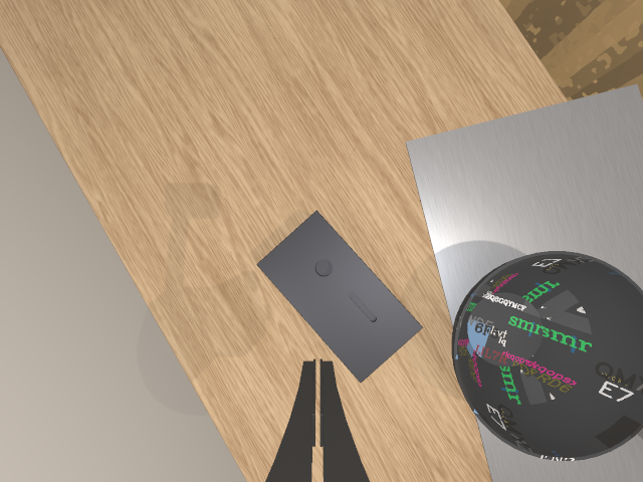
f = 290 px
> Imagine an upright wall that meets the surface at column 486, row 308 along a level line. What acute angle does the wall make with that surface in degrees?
approximately 90°
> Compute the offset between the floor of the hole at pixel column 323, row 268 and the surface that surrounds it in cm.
approximately 1.0 cm
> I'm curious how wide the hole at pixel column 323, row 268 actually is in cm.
approximately 1.5 cm
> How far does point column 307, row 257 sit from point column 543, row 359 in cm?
approximately 25.3 cm
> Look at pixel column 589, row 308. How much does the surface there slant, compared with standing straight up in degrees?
approximately 31°
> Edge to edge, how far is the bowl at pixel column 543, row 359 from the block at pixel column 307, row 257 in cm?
approximately 2.3 cm
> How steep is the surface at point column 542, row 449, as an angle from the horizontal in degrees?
approximately 77°
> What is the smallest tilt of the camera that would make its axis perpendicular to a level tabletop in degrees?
approximately 3°
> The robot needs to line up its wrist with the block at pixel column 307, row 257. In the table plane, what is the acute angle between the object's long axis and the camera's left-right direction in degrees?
approximately 48°
